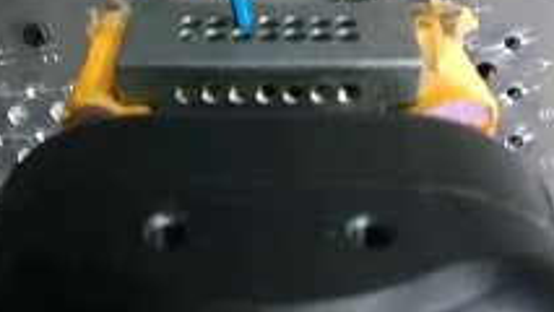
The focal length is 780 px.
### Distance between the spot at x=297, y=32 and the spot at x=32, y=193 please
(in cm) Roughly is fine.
6 cm

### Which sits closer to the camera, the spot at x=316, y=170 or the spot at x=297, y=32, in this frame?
The spot at x=316, y=170

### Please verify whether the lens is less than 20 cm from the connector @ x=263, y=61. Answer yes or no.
Yes

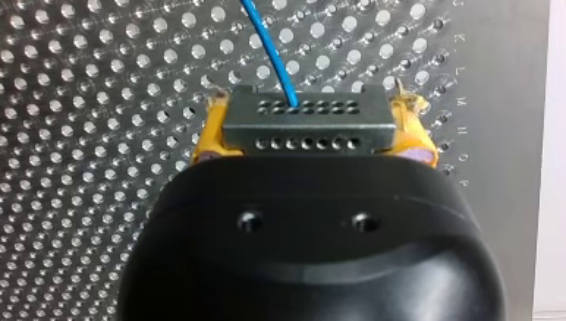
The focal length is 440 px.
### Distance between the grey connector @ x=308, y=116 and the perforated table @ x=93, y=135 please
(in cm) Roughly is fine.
26 cm

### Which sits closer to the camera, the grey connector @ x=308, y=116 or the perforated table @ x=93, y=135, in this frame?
The grey connector

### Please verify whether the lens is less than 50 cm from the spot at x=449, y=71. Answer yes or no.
Yes

